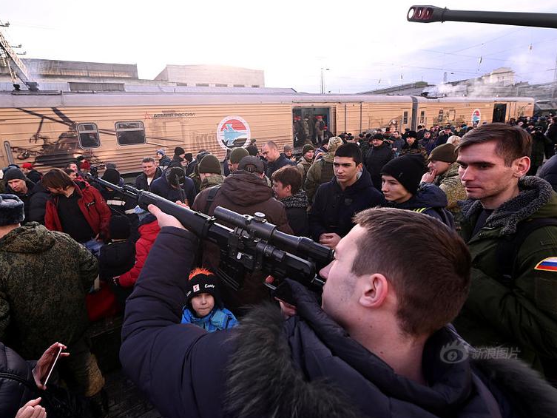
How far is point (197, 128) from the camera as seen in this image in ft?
36.2

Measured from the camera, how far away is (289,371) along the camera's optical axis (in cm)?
73

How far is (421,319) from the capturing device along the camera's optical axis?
94 cm

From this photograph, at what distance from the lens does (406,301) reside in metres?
0.93

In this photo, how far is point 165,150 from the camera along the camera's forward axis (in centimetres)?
1036

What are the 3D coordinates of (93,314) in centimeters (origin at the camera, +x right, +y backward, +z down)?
(-205, -293, 116)

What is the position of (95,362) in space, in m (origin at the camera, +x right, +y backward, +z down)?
(-1.79, -2.61, 1.50)

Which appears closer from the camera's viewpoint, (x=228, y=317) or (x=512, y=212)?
(x=512, y=212)

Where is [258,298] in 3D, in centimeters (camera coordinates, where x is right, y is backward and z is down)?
(-21, -274, 87)

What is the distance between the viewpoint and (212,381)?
34.3 inches

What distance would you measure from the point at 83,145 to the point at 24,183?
4.53 metres

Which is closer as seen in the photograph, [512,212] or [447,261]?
[447,261]

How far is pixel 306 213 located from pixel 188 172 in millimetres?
5161

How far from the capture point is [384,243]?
38.5 inches

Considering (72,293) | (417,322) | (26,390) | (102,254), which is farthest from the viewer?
(102,254)

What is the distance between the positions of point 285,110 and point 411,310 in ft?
44.1

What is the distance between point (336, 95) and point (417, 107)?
763cm

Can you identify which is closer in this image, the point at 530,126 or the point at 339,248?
the point at 339,248

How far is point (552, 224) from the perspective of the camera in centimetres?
171

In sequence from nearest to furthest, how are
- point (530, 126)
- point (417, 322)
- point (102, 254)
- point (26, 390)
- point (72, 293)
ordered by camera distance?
1. point (417, 322)
2. point (26, 390)
3. point (72, 293)
4. point (102, 254)
5. point (530, 126)

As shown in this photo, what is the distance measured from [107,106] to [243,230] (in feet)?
33.0

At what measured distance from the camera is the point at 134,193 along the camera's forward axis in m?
3.06

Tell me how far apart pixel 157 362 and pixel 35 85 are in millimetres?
12203
